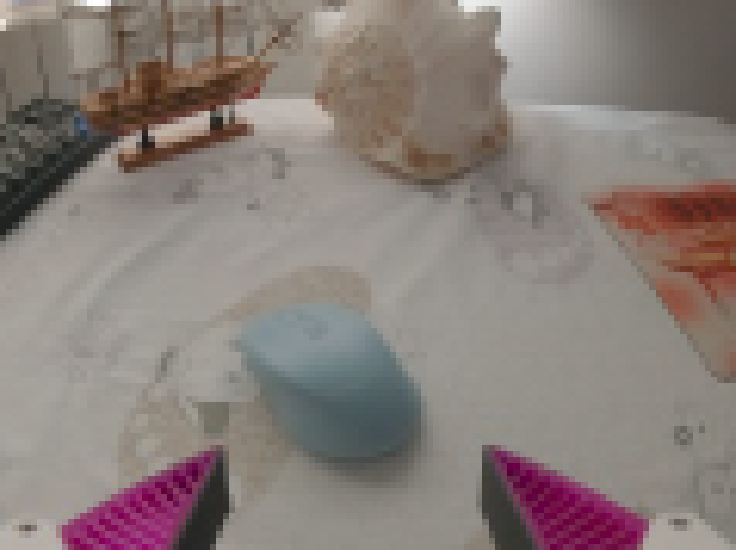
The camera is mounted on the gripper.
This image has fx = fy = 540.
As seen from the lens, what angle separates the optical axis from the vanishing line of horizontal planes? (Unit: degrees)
around 40°
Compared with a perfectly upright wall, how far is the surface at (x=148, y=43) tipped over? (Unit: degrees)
around 11°
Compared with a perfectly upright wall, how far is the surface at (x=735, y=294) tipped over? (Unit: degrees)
around 89°
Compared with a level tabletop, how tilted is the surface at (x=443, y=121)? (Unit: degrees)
around 77°
